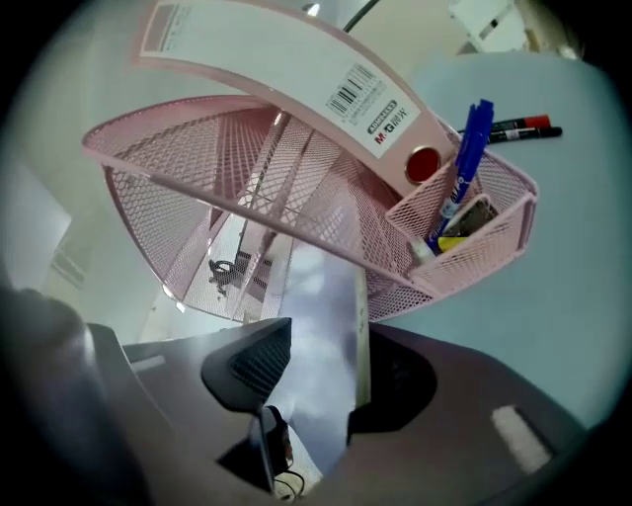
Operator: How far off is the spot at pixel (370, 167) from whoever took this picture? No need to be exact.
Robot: 9cm
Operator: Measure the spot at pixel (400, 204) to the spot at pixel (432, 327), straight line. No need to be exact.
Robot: 12cm
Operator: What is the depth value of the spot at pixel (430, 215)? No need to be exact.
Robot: 11cm
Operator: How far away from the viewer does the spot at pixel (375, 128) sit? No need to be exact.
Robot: 7cm
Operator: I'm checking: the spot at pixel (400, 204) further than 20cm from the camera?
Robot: no
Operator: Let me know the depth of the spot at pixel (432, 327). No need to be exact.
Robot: 11cm
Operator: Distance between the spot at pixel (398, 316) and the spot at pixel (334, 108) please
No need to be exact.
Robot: 20cm
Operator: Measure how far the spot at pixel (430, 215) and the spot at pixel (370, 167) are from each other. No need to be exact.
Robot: 7cm
